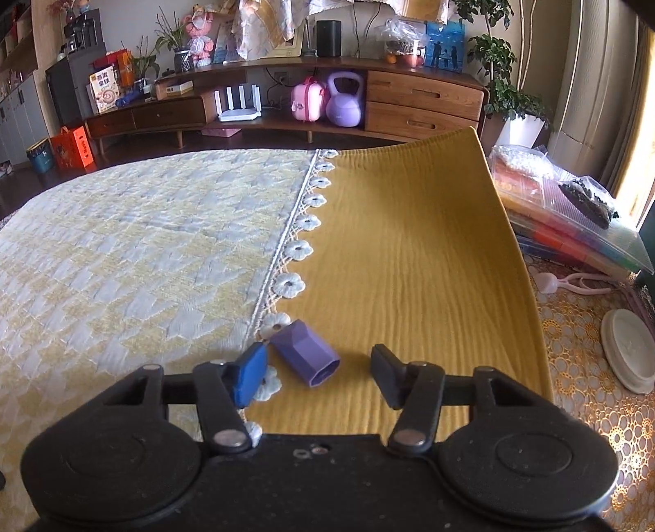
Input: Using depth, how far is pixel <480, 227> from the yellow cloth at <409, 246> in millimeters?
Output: 59 mm.
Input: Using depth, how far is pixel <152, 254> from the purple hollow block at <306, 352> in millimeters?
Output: 162 mm.
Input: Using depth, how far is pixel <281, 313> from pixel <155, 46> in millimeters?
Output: 2130 mm.
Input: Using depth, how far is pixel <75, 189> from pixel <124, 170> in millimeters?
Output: 87 mm.
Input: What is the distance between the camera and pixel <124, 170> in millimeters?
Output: 346 mm.
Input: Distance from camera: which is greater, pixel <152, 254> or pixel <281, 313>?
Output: Pixel <152, 254>.
